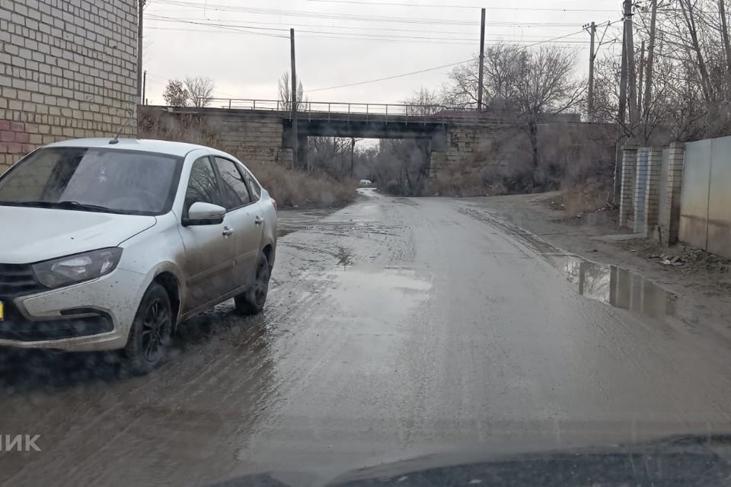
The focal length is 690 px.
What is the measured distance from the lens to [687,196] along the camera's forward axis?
41.8 ft

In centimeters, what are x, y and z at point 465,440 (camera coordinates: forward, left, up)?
(418, -61, -120)

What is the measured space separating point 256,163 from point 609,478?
31.4m

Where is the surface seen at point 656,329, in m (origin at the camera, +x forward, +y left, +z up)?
(7.28, -3.07, -0.90)

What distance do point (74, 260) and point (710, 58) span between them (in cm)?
1733

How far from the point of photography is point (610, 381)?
5406 millimetres

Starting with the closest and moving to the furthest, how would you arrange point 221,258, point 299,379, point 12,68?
point 299,379 < point 221,258 < point 12,68

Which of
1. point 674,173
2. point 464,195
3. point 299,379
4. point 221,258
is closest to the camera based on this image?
point 299,379

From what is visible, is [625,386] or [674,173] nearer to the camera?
[625,386]

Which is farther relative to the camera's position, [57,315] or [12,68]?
[12,68]

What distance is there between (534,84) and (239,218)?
4402 centimetres

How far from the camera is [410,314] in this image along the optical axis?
772 cm

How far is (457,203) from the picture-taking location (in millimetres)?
33469

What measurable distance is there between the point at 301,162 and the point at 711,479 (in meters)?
52.7

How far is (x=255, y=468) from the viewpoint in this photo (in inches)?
147

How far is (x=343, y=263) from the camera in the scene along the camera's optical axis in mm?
11711

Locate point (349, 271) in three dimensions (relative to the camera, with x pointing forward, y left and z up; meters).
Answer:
(10.81, 0.24, -0.44)

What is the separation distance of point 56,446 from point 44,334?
0.91 metres

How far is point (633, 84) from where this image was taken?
18.9 metres

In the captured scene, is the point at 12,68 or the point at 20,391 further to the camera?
the point at 12,68

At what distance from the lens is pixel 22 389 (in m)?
4.76

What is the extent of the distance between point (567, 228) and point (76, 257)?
54.8ft

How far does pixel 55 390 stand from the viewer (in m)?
4.77
